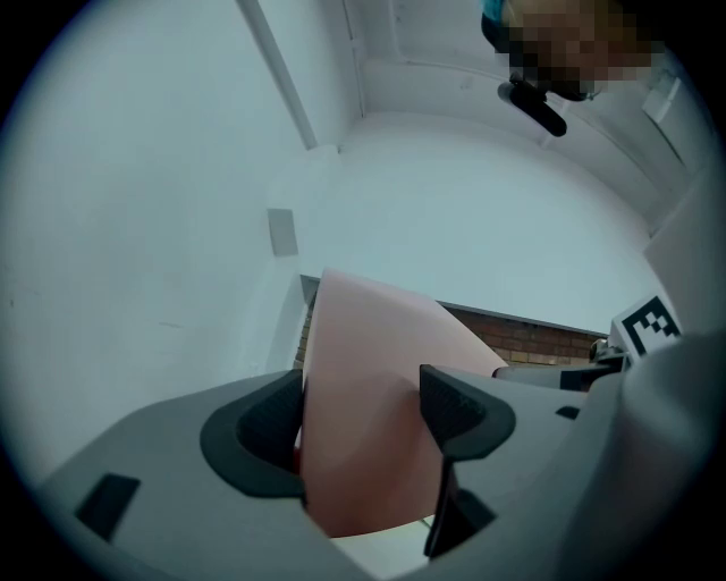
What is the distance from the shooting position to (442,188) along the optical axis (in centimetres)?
82.0

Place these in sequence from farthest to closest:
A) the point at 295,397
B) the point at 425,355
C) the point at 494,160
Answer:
the point at 494,160 → the point at 425,355 → the point at 295,397

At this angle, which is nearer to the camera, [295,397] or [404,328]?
[295,397]

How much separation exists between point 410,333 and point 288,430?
0.309 ft

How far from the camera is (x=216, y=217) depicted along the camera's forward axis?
1.541ft

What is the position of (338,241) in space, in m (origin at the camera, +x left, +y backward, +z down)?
(0.117, -0.808, -0.227)

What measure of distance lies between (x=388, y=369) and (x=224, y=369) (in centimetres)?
79.2

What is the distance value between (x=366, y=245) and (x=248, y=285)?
0.560 metres

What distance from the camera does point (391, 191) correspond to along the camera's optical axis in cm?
86.2

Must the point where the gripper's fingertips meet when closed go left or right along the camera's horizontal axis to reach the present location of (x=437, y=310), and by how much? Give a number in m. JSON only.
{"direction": "right", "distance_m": 0.060}

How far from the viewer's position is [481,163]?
842 millimetres

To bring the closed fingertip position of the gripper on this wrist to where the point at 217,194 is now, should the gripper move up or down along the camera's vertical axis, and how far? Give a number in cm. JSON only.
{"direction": "up", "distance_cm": 38.0}

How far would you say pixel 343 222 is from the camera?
0.837 metres

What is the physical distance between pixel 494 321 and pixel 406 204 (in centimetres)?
74.3

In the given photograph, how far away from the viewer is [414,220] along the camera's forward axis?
0.785 metres

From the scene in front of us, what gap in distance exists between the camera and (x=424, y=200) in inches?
31.99

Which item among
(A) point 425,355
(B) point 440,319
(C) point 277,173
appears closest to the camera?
(A) point 425,355

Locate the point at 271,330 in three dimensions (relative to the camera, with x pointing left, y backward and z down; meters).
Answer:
(0.398, -0.688, 0.186)

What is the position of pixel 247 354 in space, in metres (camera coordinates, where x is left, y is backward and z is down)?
(0.505, -0.647, 0.293)

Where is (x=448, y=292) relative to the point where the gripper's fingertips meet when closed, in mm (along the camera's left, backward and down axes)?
(-345, -557, -36)

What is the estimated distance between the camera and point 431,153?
3.038 feet

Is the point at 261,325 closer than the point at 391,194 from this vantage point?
Yes

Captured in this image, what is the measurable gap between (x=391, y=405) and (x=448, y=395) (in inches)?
1.37

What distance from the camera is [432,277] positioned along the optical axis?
0.693 m

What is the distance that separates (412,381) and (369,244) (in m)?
0.732

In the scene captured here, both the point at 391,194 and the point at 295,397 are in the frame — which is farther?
the point at 391,194

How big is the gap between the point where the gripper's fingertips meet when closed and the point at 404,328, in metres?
0.034
